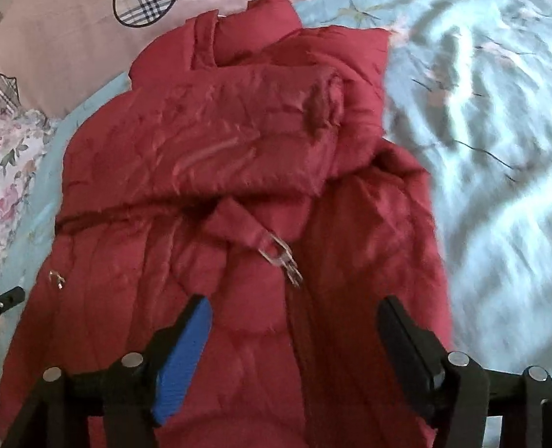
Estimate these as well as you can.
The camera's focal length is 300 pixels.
- Determine the distance from the bed near (530, 140) to the surface at (40, 291). A rough figure will do. Spell it out.
- Fifty-eight centimetres.
- Give the depth of the surface at (40, 291) relative to the camera. A rough figure will do. Spell it out.
- Thirty-one centimetres.
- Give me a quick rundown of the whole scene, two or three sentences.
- A dark red garment with a metal zipper pull is laid out on a light blue patterned sheet, with its upper part folded over. Dark gripper fingers with blue on them reach in from the bottom edge. Bits of other patterned fabric show at the upper left.
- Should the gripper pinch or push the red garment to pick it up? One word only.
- Pinch
- Report the depth value at the surface at (476, 93). A rough figure will do. Spell it out.
- Twenty-two centimetres.
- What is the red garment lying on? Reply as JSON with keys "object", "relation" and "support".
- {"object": "red garment", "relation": "on", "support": "light blue patterned sheet"}
